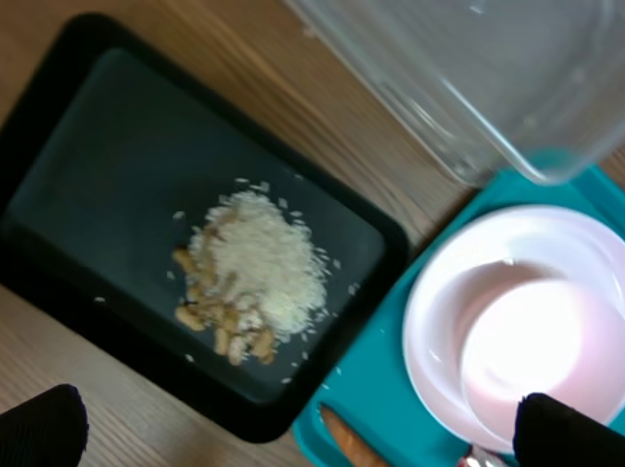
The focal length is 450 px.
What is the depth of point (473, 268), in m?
0.34
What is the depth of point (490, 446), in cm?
33.9
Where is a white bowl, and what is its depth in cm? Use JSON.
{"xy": [531, 242], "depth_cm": 33.3}
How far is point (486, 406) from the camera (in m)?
0.33
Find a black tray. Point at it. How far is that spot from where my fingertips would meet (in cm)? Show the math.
Where the fingertips would meet: at (298, 411), depth ≈ 9.5 cm
Black tray: at (123, 148), depth ≈ 32.6 cm
Ahead = object depth − fingertip depth = 32.6 − 9.5 = 23.1 cm
Right of the fingertips ≈ -12.9 cm
Down from the fingertips ≈ -10.9 cm
Total distance = √(ahead² + right² + down²) = √(23.1² + (-12.9)² + (-10.9)²) = 28.6 cm
